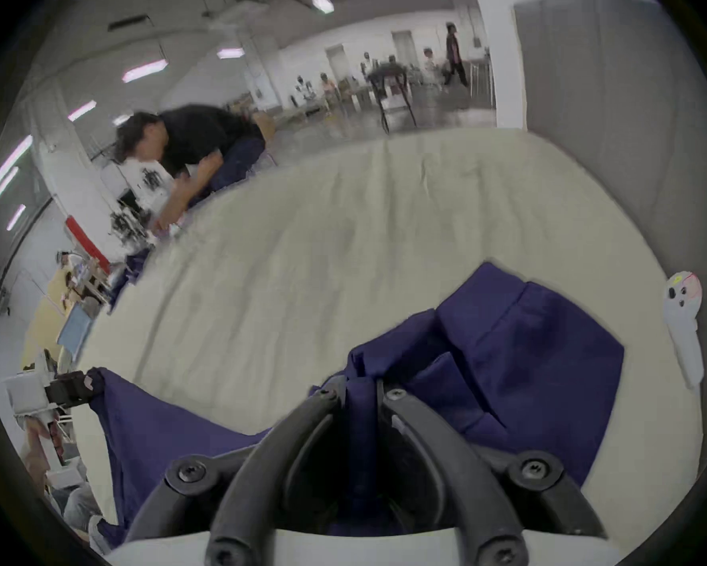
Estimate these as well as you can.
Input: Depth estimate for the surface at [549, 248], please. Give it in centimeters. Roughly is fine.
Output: 19 cm
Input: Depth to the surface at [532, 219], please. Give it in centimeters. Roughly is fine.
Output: 23 cm
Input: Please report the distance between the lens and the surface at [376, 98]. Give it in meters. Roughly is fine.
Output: 2.02 m
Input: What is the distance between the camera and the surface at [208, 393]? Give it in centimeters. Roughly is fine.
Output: 20 cm
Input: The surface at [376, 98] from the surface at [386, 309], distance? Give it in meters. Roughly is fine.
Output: 2.80 m
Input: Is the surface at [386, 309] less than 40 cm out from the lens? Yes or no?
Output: Yes
